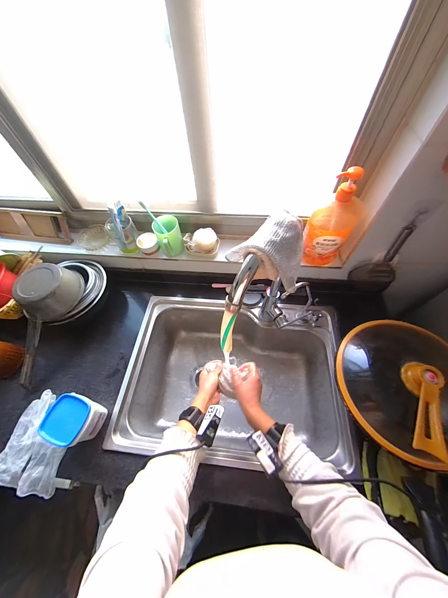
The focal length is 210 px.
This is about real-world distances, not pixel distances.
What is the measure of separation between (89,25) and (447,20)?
73.2 cm

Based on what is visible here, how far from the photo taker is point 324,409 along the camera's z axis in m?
0.62

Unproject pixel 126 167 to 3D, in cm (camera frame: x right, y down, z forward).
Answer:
(-34.3, -46.1, 74.7)

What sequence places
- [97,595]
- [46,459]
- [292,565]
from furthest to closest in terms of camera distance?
[46,459]
[292,565]
[97,595]

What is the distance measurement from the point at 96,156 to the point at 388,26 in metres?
0.74

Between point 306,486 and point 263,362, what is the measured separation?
0.49 meters

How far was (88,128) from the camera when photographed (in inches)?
24.66

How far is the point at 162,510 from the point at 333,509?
0.800 feet

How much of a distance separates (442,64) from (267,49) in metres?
0.31

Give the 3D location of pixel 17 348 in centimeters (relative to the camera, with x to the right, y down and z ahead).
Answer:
(-64.0, 15.3, 65.6)

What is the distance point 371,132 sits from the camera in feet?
1.44

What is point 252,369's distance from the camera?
20.37 inches

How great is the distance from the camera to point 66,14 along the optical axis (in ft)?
1.59

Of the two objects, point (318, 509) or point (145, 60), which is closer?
point (318, 509)

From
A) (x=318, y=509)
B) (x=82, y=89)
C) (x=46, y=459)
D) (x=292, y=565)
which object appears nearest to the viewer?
(x=292, y=565)

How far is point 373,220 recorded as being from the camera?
514mm

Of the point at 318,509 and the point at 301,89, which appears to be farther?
the point at 301,89

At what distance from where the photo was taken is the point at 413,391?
43.8 centimetres

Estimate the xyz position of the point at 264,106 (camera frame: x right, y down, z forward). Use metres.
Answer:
(0.097, -0.457, 0.504)

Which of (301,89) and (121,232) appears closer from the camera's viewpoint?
(301,89)

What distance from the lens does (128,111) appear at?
25.89 inches

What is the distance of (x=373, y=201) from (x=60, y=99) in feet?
2.72

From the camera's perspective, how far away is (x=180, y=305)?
753mm
